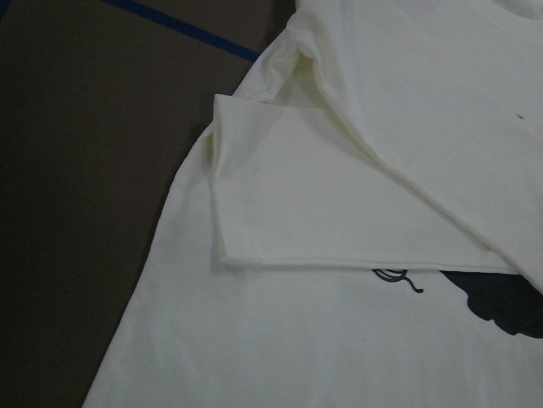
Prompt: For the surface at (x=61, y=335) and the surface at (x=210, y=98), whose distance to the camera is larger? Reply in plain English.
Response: The surface at (x=210, y=98).

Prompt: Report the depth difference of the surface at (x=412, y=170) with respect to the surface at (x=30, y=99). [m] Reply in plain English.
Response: Looks like 0.067 meters.

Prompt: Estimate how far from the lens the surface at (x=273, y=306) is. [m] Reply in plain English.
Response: About 0.254 meters.

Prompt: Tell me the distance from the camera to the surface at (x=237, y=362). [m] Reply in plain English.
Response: 0.239 meters from the camera.

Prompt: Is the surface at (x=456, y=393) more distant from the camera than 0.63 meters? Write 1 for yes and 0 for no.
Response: 0

